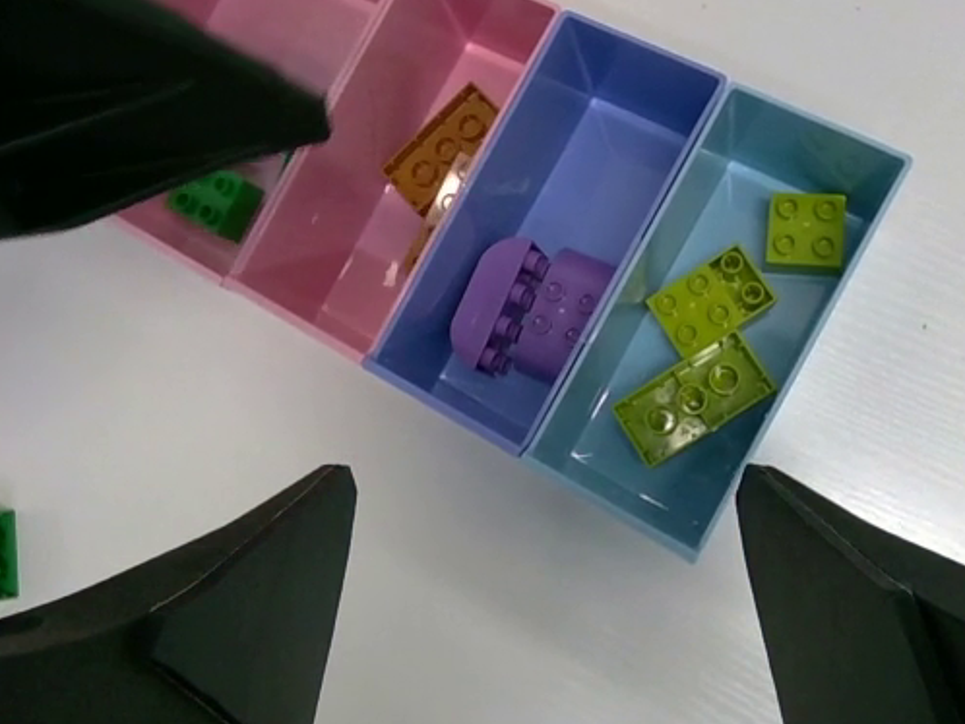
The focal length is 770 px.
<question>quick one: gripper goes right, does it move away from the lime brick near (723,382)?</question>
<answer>no</answer>
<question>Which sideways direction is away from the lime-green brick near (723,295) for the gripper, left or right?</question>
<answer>left</answer>
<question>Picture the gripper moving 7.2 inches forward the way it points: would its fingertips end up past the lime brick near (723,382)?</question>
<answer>yes</answer>
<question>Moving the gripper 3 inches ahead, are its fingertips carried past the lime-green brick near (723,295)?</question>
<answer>no</answer>
